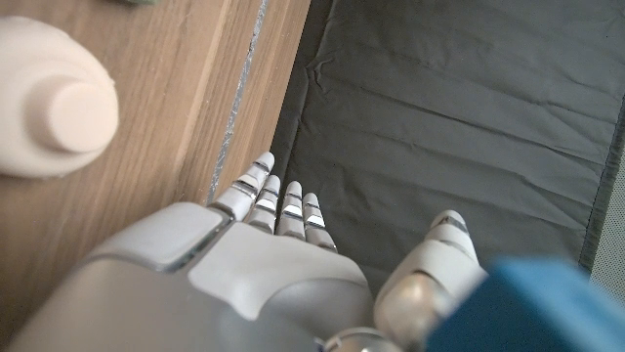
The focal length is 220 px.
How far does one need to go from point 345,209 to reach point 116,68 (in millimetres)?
458

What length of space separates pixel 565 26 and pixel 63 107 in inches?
35.58

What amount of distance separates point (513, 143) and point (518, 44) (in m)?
0.226

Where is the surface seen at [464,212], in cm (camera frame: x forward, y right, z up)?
(52.4, 35.6, -6.4)

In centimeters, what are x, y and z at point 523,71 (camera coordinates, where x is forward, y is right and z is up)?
(53.5, 51.0, 25.3)

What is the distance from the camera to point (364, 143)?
1.736ft

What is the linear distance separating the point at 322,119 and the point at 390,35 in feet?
0.842

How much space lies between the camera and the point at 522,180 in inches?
20.82

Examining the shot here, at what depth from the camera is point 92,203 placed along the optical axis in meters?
0.120

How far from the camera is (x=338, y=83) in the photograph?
1.757 ft

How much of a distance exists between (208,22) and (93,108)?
13.3 centimetres

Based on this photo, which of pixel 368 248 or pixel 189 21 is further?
pixel 368 248

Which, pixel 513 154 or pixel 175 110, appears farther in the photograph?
pixel 513 154

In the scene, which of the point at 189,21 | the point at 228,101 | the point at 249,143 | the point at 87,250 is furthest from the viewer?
the point at 249,143

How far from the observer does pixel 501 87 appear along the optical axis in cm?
53.5

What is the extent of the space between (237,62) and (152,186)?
154 millimetres

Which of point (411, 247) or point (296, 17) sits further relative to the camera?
point (411, 247)

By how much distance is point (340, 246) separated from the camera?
20.37 inches

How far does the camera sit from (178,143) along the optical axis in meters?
0.178

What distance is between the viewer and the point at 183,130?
0.180 metres

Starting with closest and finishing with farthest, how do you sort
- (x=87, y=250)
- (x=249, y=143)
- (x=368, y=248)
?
(x=87, y=250) → (x=249, y=143) → (x=368, y=248)

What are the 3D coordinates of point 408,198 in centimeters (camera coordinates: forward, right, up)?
(52.4, 22.2, -3.2)

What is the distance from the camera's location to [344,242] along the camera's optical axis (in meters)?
0.518
